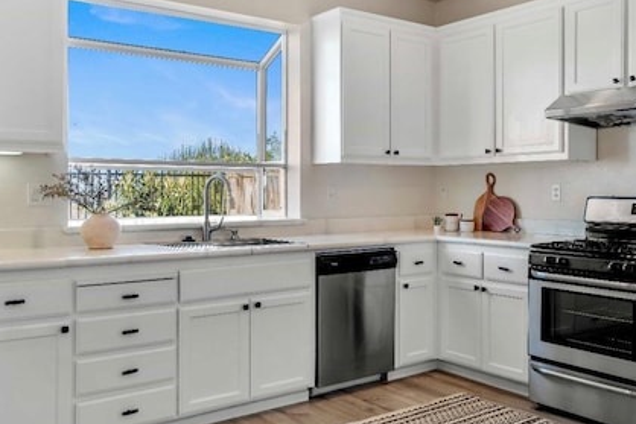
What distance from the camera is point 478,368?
3.94 m

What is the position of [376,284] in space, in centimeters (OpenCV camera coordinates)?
(35, 43, 389)

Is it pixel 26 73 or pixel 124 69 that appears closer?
pixel 26 73

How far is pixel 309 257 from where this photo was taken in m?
3.64

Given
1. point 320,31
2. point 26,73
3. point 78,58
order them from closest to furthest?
point 26,73, point 78,58, point 320,31

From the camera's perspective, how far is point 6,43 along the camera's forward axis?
3077 millimetres

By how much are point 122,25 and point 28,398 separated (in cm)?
212

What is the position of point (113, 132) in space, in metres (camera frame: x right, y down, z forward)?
(-1.16, -0.45, 3.79)

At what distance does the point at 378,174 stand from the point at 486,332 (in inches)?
58.2

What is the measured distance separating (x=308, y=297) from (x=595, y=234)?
5.76 feet

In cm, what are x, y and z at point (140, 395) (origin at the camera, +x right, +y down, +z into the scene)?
(-82, 86, 311)

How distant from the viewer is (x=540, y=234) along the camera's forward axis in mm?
4230

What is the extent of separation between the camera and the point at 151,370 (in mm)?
3131

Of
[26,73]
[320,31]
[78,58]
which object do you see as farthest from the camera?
[320,31]

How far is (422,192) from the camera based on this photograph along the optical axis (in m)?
5.07

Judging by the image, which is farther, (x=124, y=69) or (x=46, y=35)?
(x=124, y=69)

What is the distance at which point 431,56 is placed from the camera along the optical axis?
15.0 feet

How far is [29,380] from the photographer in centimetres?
282

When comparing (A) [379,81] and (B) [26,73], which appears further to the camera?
(A) [379,81]

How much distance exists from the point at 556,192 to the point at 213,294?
2.32 meters

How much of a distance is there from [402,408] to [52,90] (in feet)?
7.91

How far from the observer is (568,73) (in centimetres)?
374

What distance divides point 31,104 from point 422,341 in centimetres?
260
